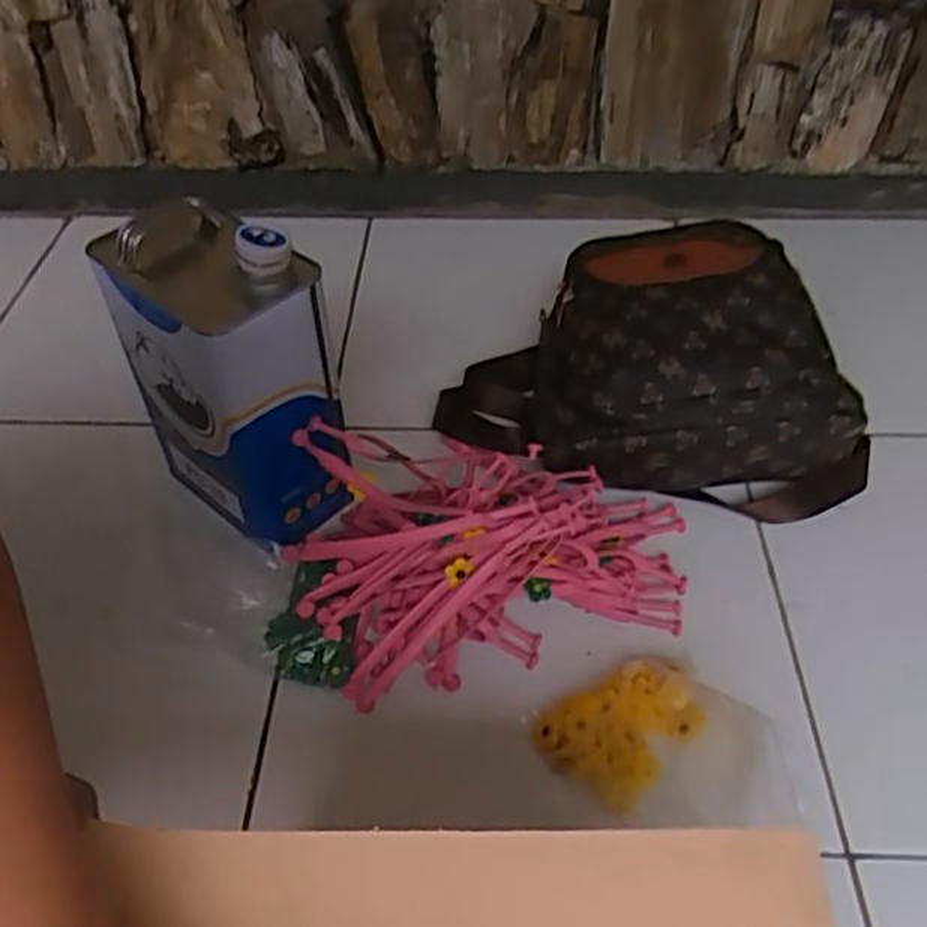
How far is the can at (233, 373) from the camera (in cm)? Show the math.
Edges: (168, 201), (301, 540)
True size ≈ 29.3 cm
Size in pixels = √((301 − 168)² + (540 − 201)²) = 364 px
Focal length ≈ 840 px
Distance from the camera = focal length × true size ÷ size in pixels = 840 × 29.3 ÷ 364 = 67.6 cm
